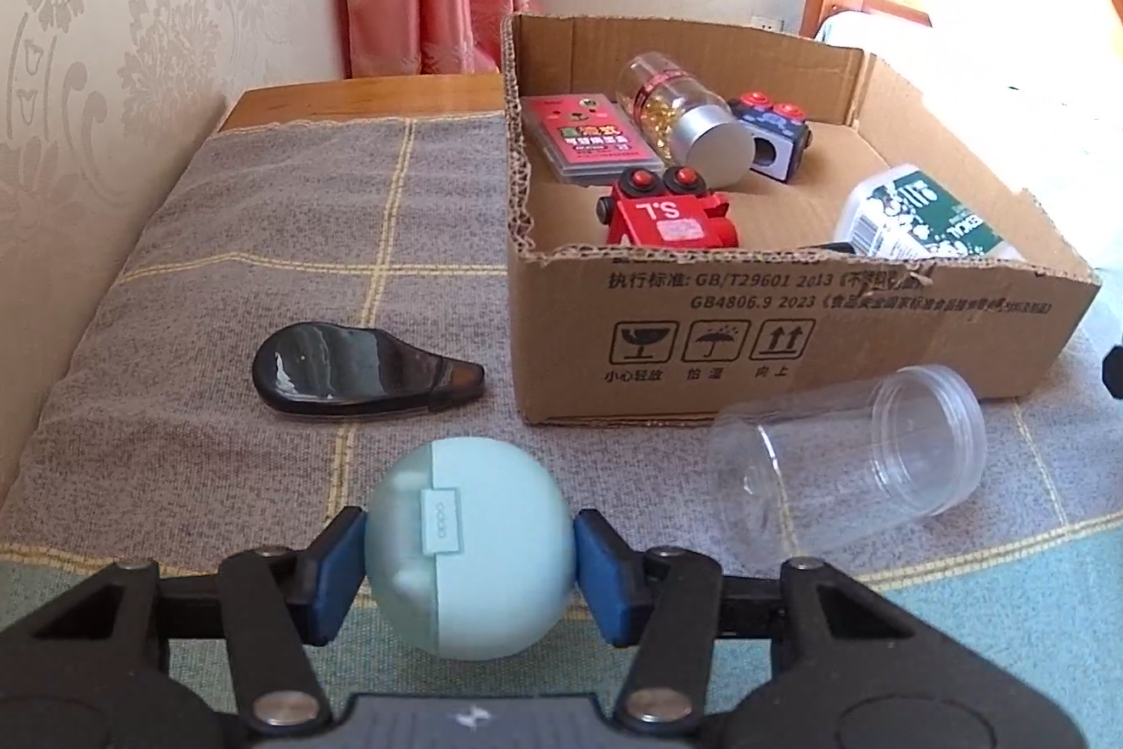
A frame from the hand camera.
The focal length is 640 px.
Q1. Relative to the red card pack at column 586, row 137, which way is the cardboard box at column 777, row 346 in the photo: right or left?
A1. Right

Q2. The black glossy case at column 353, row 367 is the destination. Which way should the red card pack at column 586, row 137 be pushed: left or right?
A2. Left

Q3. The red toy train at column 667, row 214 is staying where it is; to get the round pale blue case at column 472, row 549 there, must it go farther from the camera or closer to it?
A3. Farther

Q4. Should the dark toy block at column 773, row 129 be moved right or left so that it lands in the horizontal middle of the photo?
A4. Left

